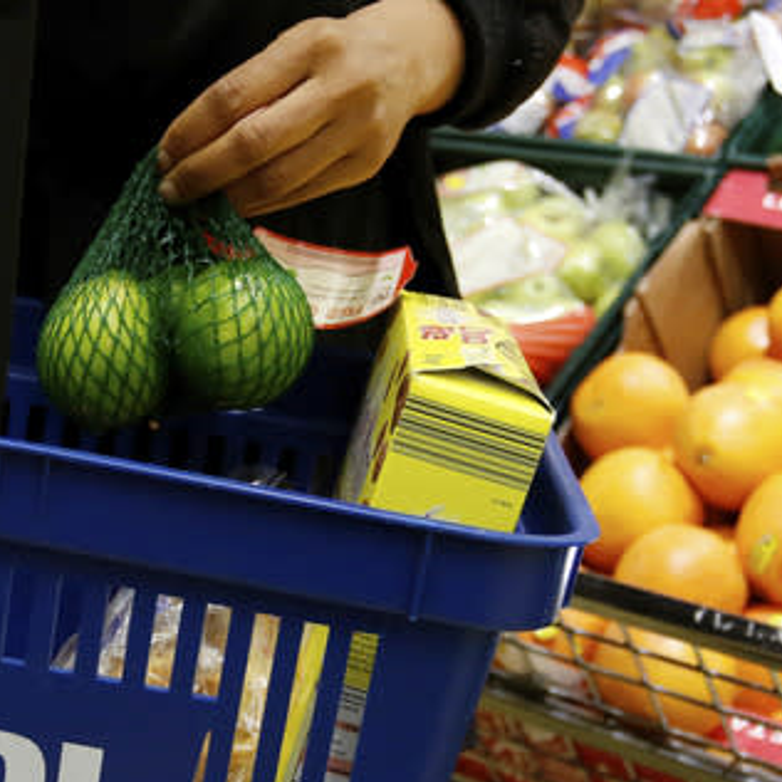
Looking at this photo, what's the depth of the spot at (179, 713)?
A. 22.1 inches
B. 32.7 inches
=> B
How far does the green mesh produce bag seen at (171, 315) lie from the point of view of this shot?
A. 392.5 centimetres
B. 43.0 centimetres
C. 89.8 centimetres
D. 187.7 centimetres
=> C
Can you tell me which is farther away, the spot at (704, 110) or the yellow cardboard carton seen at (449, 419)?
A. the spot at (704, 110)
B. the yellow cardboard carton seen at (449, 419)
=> A
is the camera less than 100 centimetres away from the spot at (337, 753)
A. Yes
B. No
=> A
